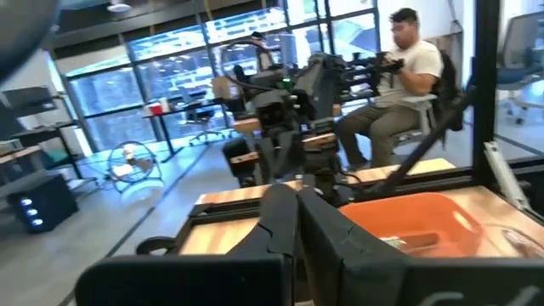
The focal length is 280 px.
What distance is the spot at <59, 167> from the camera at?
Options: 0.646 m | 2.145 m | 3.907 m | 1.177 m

3.907 m

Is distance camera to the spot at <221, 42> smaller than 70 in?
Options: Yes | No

No

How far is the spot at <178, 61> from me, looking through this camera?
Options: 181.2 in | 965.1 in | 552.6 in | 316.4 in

181.2 in

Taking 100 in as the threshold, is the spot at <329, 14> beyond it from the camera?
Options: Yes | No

Yes

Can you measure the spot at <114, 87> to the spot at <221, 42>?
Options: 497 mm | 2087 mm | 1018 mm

2087 mm

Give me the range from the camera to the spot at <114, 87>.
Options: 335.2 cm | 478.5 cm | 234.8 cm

478.5 cm

